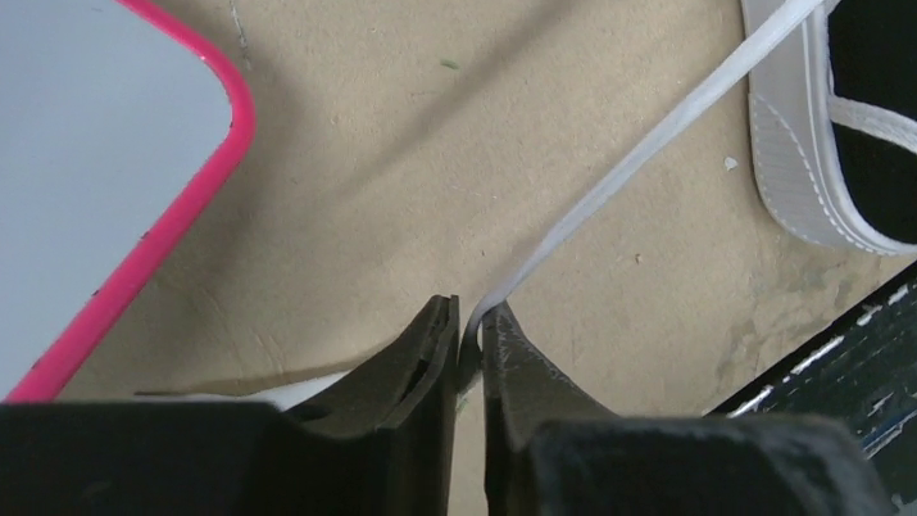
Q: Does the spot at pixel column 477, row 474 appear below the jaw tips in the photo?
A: Yes.
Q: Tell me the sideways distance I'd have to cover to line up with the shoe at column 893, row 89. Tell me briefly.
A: Roughly 121 mm right for the shoe at column 893, row 89.
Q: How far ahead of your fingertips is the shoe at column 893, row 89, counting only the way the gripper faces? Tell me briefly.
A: Close to 51 mm.
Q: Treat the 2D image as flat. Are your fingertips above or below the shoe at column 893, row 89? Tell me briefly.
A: In the 2D image, the fingertips are below the shoe at column 893, row 89.
